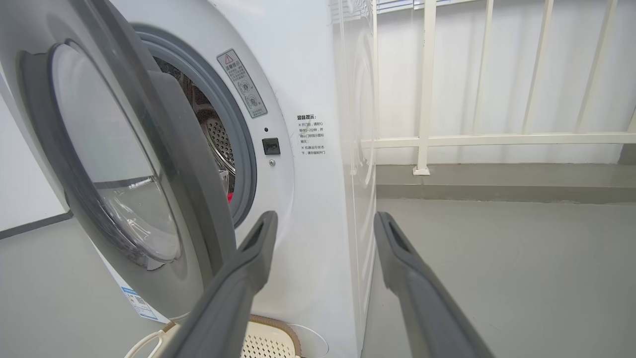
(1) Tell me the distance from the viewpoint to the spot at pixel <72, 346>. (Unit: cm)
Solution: 62.1
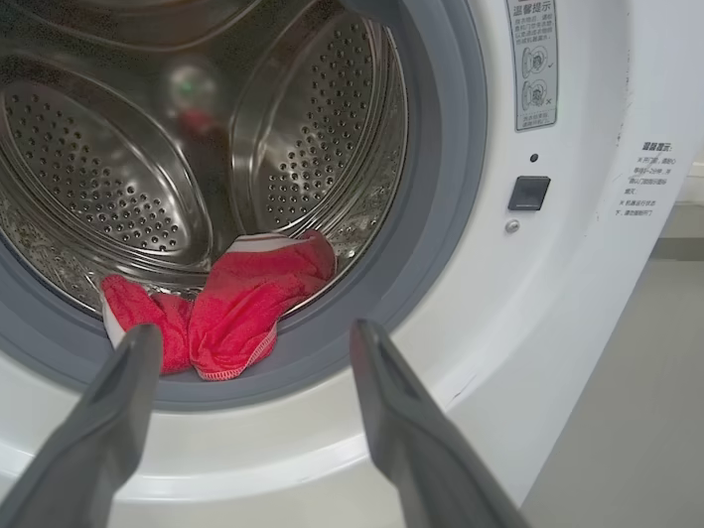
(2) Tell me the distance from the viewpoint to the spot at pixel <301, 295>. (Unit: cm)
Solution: 41.7
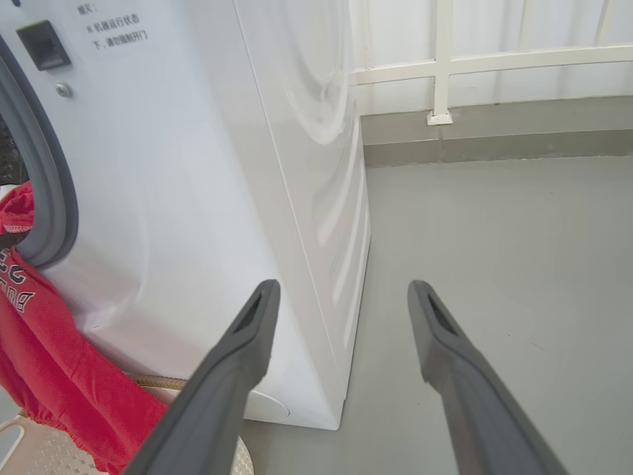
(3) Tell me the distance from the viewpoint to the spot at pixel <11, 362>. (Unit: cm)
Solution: 34.5
